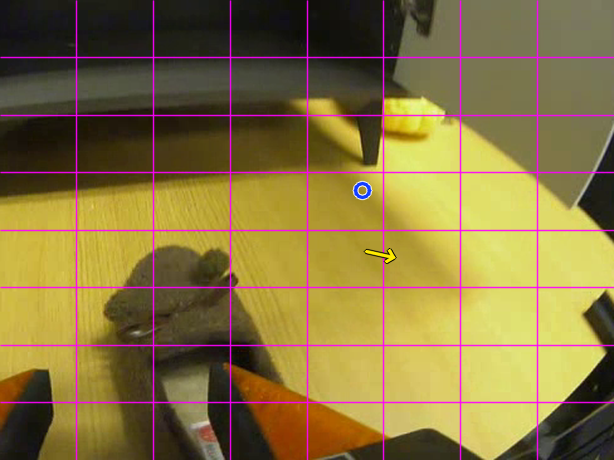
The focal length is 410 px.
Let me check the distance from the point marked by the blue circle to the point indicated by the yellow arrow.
111 millimetres.
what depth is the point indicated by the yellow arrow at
395 millimetres.
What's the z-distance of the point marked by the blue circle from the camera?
468 millimetres.
